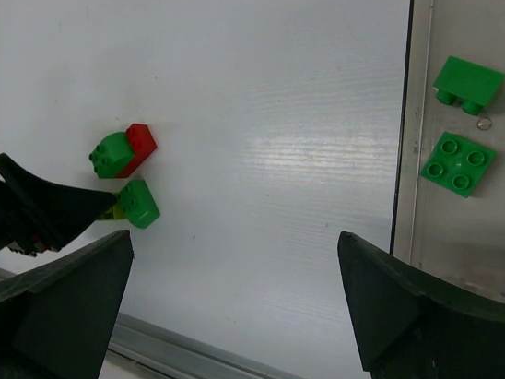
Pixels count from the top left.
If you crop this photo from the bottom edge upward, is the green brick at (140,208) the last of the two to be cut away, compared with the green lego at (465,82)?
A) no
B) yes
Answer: A
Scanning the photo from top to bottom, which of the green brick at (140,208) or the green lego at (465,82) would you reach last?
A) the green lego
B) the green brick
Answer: B
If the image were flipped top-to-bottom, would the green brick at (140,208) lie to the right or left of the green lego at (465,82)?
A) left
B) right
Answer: A
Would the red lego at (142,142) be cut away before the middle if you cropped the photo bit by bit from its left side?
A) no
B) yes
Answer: B
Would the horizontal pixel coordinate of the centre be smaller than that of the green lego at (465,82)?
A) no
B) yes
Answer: B
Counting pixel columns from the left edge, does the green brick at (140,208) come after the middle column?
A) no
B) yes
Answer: A
